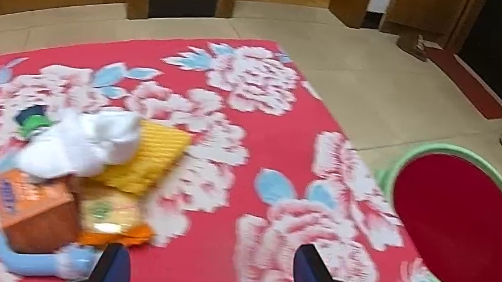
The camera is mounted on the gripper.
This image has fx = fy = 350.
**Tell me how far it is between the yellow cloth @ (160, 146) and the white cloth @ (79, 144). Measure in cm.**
About 7.1 centimetres, straight-line.

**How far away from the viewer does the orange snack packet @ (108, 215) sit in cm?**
It's roughly 21.8 centimetres from the lens.

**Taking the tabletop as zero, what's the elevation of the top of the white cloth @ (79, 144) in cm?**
Its top is 8.2 centimetres up.

